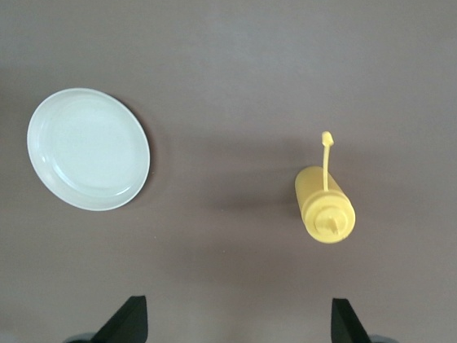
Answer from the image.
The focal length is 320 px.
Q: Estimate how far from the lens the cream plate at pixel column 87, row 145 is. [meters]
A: 0.522 meters
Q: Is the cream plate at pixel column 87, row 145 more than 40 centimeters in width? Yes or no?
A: no
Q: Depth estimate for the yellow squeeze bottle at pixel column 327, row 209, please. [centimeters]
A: 37.1 centimeters
